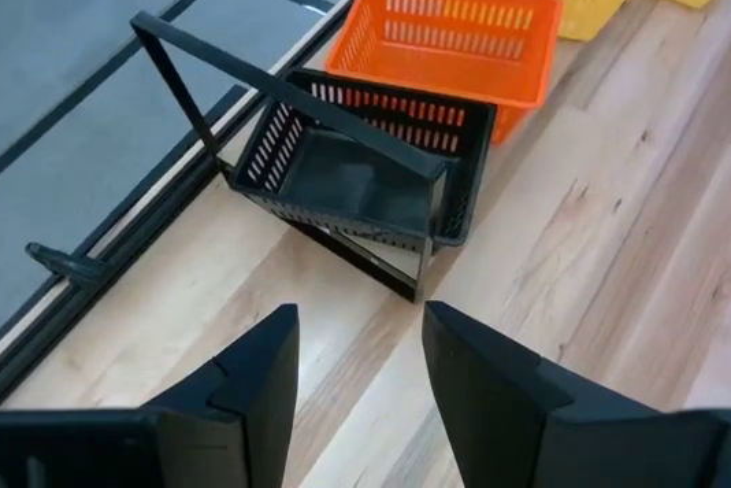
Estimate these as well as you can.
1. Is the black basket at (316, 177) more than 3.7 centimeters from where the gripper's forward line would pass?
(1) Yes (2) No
2
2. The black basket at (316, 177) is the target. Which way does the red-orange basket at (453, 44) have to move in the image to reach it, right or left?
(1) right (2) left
2
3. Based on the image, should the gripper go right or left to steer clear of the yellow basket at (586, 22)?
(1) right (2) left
2
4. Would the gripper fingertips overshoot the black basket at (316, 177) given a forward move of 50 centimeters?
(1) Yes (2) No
1
